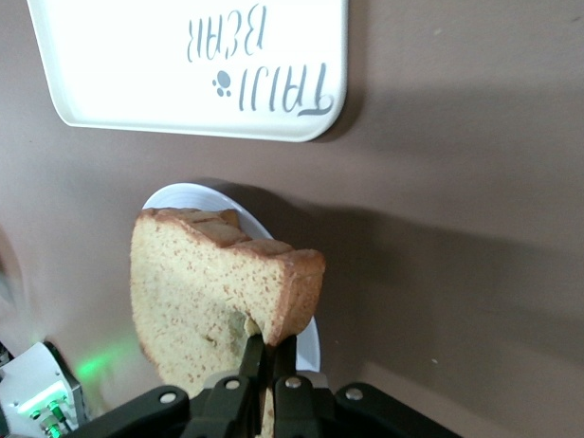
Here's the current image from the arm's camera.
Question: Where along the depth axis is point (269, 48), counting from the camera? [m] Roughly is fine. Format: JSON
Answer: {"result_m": 0.24}

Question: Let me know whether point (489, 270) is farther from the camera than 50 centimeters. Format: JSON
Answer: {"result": false}

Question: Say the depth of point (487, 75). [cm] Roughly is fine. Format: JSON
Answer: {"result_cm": 17}

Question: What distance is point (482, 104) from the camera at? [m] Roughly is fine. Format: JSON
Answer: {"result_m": 0.18}

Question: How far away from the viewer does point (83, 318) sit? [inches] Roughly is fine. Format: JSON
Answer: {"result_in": 24}

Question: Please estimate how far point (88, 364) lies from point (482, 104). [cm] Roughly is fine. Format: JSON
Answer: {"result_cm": 75}

